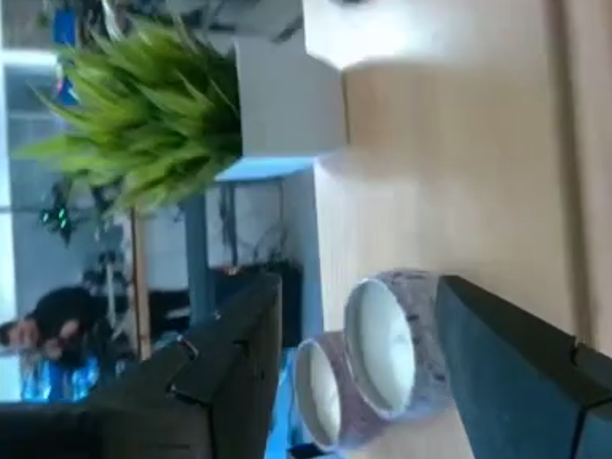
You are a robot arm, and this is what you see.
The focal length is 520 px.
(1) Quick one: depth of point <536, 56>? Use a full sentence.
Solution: The distance from the camera to point <536, 56> comes out to 17.9 centimeters.
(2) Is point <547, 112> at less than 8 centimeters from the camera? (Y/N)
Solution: N.
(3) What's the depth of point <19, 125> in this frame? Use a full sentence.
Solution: From where the picture was taken, point <19, 125> is about 341.7 centimeters away.
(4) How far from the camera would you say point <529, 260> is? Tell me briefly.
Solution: From the lens, point <529, 260> is about 18.7 centimeters away.
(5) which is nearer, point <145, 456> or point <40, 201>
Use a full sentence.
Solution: Point <145, 456> and point <40, 201> differ in depth, and the closer of them is point <145, 456>.
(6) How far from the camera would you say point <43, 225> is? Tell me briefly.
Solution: The z-distance from the camera to point <43, 225> is 344.1 centimeters.
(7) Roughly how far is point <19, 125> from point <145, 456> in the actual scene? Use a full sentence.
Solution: The actual distance between point <19, 125> and point <145, 456> is close to 392.4 centimeters.
